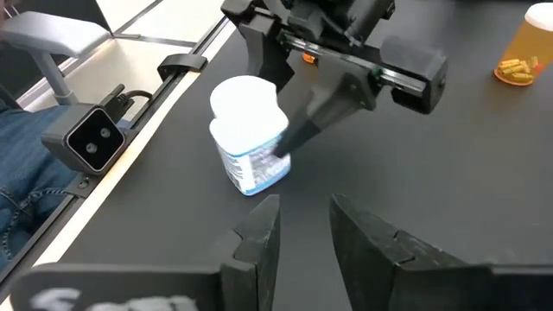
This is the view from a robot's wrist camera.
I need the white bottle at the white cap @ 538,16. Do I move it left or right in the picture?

right

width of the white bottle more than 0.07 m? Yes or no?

No

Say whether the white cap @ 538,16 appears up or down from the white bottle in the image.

up

